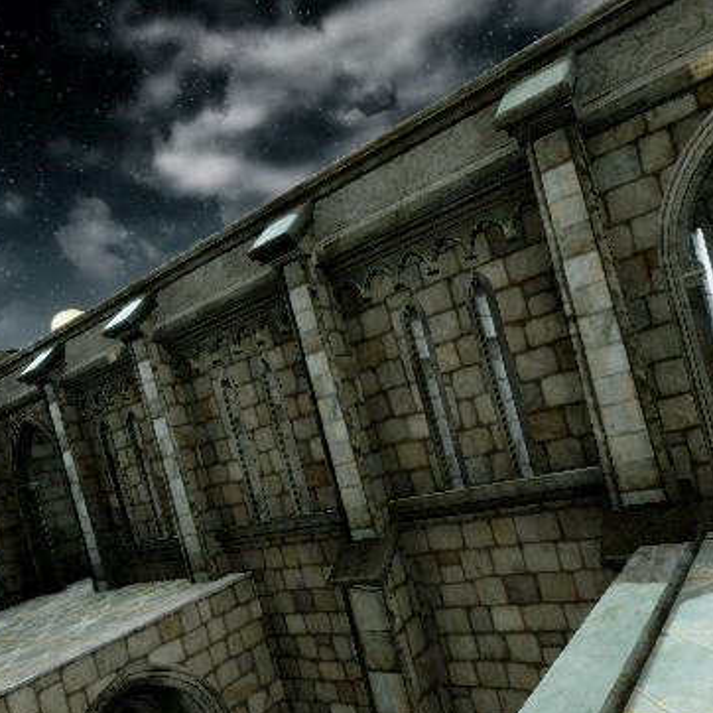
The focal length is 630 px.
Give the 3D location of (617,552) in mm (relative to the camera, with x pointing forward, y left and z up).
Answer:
(5955, -2589, -1952)

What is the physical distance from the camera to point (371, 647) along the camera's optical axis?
802 centimetres

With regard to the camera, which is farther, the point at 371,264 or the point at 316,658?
the point at 316,658

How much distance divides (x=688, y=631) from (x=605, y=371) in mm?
2894

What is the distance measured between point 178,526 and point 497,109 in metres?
8.09

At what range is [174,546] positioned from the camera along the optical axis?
11248 mm

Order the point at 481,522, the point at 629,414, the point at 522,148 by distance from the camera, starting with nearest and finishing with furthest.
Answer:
the point at 629,414 < the point at 522,148 < the point at 481,522

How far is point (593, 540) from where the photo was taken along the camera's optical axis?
686cm

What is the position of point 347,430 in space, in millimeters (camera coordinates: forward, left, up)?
(8349, 104, -1019)

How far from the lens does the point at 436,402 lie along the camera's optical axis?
322 inches

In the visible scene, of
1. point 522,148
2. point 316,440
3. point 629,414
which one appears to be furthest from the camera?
point 316,440

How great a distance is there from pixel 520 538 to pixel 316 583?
358 centimetres

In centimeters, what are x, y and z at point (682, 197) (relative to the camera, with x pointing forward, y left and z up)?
(599, -308, 146)

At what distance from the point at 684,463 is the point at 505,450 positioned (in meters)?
2.03

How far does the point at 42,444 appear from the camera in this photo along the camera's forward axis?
50.4 feet

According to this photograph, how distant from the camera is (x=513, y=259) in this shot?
731 centimetres

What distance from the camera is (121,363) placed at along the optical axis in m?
11.6

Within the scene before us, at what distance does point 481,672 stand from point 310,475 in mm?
3667

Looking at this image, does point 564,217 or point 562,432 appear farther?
point 562,432

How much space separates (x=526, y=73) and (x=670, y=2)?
141 cm

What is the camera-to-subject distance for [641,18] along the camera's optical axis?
20.7 feet

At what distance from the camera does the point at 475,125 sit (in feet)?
24.3

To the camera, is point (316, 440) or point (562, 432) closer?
point (562, 432)
